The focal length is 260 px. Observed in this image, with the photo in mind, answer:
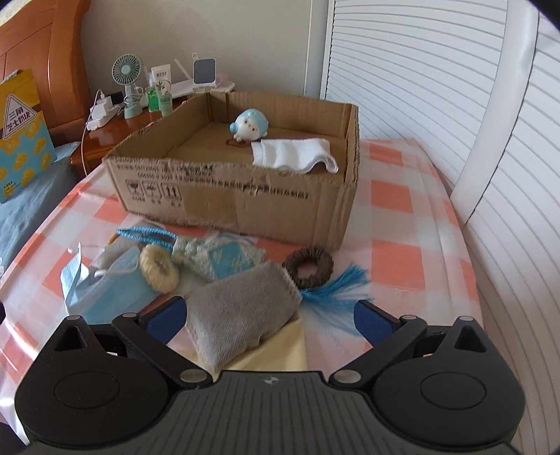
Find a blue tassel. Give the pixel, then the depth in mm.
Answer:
(336, 287), 210 mm

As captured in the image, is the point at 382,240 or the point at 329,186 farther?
the point at 382,240

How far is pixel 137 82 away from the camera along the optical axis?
2.174 feet

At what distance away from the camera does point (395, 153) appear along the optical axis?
1.229 feet

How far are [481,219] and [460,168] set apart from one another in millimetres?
109

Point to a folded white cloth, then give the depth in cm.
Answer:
(294, 155), 31.2 cm

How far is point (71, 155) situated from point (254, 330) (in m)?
0.701

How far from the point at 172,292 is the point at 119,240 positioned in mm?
80

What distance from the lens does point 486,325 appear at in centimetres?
25.8

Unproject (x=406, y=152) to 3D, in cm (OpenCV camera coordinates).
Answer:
(22.7, -14.8, 38.4)

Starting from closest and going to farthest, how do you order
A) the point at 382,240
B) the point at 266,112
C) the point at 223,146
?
1. the point at 382,240
2. the point at 223,146
3. the point at 266,112

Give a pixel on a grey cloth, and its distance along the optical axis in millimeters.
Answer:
(241,315), 179 millimeters

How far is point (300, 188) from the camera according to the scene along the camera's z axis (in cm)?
19.3

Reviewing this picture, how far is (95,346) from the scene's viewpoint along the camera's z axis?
0.067 m

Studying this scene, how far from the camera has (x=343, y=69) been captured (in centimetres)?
67.1

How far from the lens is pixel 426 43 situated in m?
0.312

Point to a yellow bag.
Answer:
[21, 133]

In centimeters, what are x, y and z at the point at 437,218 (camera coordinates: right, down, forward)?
(20.2, -2.6, 27.4)

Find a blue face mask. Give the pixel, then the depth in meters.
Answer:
(105,287), 0.161 meters

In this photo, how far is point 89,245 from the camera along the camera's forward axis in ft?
0.789

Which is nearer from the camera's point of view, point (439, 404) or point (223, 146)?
point (439, 404)

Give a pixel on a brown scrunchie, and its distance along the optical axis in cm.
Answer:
(308, 267), 22.3 cm

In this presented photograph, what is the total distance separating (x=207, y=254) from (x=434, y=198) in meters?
0.295
